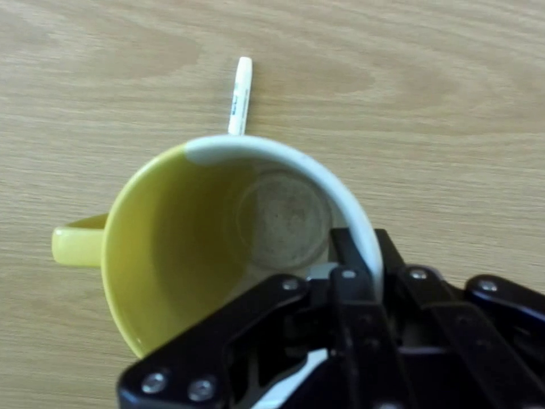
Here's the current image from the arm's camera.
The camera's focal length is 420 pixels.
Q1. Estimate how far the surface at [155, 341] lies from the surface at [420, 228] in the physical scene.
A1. 25.3 cm

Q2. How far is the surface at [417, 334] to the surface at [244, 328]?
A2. 4.7 cm

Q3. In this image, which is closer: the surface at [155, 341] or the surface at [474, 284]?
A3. The surface at [474, 284]

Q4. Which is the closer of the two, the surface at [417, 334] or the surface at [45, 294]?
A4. The surface at [417, 334]

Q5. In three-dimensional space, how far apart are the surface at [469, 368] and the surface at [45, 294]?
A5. 37.5 cm

